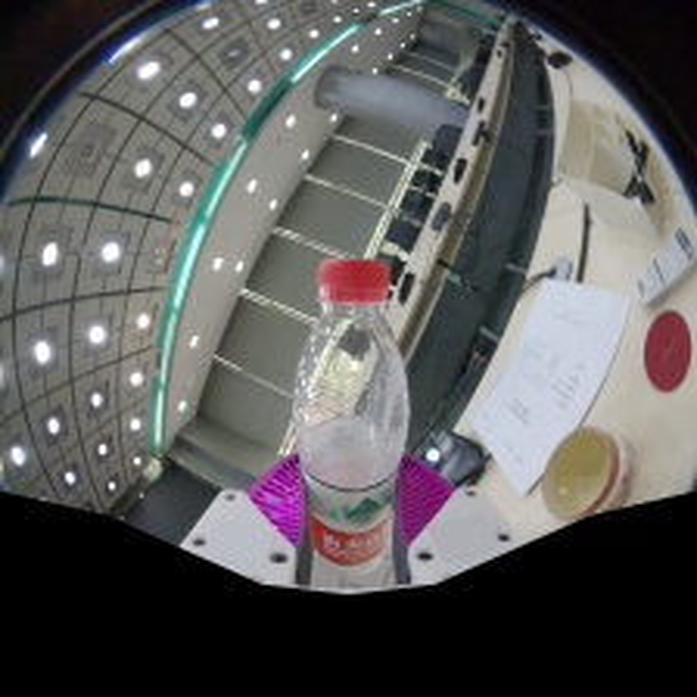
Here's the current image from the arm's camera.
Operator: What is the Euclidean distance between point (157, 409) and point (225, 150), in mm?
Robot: 3689 millimetres
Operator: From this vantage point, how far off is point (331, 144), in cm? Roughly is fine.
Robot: I'd estimate 478 centimetres.
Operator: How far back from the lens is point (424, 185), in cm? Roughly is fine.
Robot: I'd say 476 centimetres.
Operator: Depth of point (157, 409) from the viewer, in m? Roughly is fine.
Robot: Point (157, 409) sits about 3.31 metres away.
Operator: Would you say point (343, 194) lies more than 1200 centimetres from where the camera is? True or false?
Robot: false
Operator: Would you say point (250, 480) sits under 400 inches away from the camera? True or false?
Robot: true
